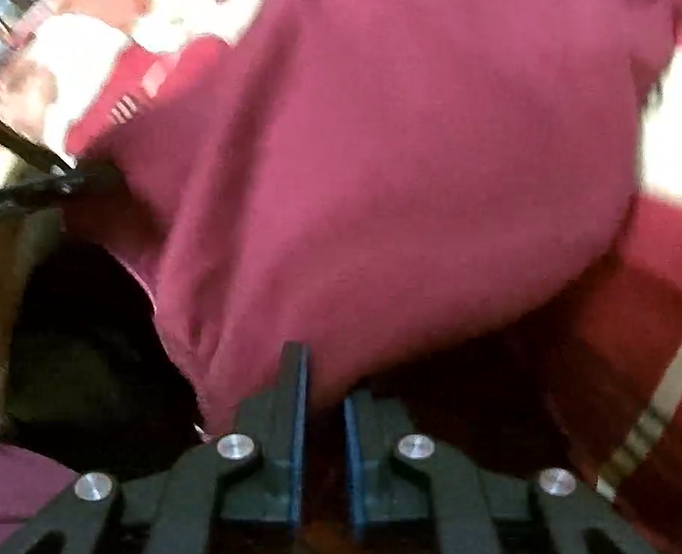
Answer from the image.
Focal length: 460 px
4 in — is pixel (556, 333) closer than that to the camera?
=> No.
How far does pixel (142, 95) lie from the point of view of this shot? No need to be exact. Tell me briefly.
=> 17 in.
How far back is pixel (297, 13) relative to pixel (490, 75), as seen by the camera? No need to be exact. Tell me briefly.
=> The gap is 4 in.
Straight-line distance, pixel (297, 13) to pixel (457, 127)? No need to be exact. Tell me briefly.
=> It comes to 7 in.
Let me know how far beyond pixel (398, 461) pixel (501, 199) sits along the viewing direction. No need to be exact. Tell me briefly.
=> Pixel (501, 199) is 4 in farther back.
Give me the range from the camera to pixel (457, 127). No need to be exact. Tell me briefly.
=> About 8 in.
